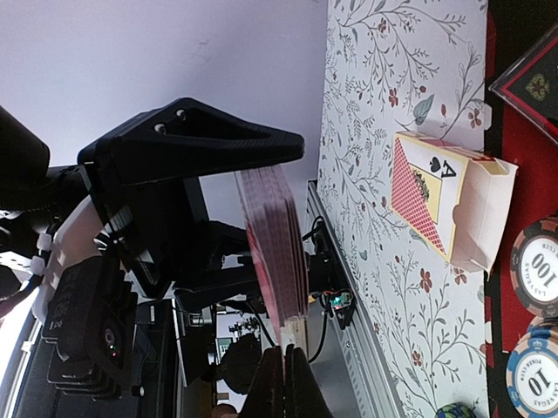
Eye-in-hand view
the depth at the deck at 275,248?
A. 10.2 centimeters
B. 5.6 centimeters

A. 10.2 centimeters

Identify the one closer to the camera: the point at 155,91 or the point at 536,198.
A. the point at 536,198
B. the point at 155,91

A. the point at 536,198

Tell me the distance from the camera to the point at 425,299.
A. 52.2 centimeters
B. 33.6 centimeters
C. 21.6 centimeters

C. 21.6 centimeters

What is the depth separation between the point at 340,275 and the point at 248,117, the farther of the two?
A. 10.2 centimeters
B. 17.5 centimeters

A. 10.2 centimeters

Please report the distance between the lens and the point at 446,106.
A. 45.5 centimeters
B. 28.1 centimeters
C. 17.4 centimeters

C. 17.4 centimeters

distance the deck at 275,248 and the point at 248,117
A. 5.8 centimeters
B. 23.6 centimeters
C. 47.8 centimeters
D. 11.7 centimeters

C. 47.8 centimeters

Check: the point at 412,29 nearer than 30 centimeters to camera?
A. Yes
B. No

A. Yes

